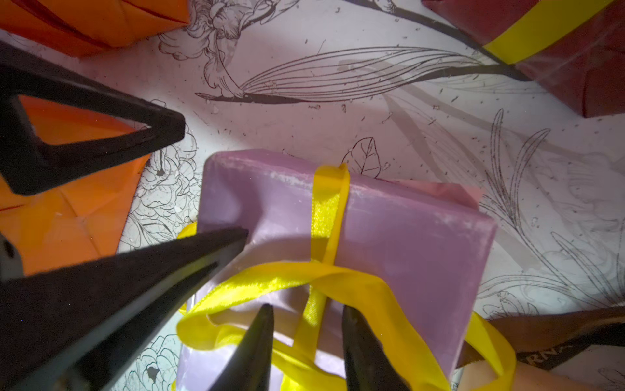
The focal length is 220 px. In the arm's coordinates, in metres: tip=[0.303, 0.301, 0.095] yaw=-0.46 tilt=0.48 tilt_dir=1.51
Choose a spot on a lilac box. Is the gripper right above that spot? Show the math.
Lilac box: at (405, 230)
Going straight down, the gripper lands at: (309, 312)
Gap right in the image ≈ 0.040 m
Gap up in the image ≈ 0.036 m
Image right, in the arm's axes = (cos(yaw), sin(yaw)) = (cos(-0.46), sin(-0.46)) = (0.896, -0.444)
Image up, in the arm's axes = (-sin(yaw), cos(yaw)) = (0.444, 0.896)
Move = gap right × image right + gap up × image up = 0.040 × (0.896, -0.444) + 0.036 × (0.444, 0.896) = (0.052, 0.014) m
Goal = tip + move = (0.303, 0.301) + (0.052, 0.014) = (0.355, 0.315) m
Length of the move = √(0.052² + 0.014²) = 0.054 m
Lined up (within 0.02 m)? 0.054 ≥ 0.02, so no
